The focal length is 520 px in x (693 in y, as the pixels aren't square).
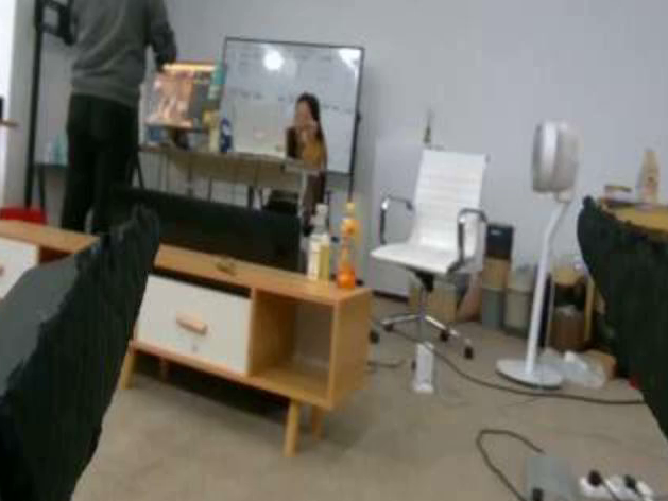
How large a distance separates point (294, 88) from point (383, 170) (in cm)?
99.5

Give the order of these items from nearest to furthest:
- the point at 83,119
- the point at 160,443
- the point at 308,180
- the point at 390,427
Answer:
the point at 160,443, the point at 390,427, the point at 83,119, the point at 308,180

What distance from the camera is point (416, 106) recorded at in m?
4.466

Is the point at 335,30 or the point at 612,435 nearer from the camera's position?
the point at 612,435

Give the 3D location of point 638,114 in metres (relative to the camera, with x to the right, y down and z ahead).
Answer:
(2.276, -0.768, 3.827)

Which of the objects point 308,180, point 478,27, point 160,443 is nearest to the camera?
point 160,443

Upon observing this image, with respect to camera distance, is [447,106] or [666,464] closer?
[666,464]

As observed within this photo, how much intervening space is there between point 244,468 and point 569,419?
1448 mm

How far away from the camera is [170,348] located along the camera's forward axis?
173.4cm

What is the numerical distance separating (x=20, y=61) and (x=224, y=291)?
2.886 m

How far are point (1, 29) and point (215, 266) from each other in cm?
292.3

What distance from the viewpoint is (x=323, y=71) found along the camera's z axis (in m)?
4.600

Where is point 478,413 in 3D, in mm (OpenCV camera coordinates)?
(598, 502, 2150)

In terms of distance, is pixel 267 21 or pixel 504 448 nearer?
pixel 504 448

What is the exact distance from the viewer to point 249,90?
485.2cm

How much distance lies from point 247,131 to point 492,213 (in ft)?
7.210

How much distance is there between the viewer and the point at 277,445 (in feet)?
5.416

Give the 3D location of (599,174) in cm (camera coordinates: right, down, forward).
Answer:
(203.4, -44.0, 393.9)

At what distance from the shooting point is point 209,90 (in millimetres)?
3231

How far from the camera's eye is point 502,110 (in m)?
4.199

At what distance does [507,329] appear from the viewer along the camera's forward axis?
361.6 centimetres

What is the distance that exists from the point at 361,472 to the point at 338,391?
20.2 centimetres

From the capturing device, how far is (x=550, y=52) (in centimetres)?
404.9
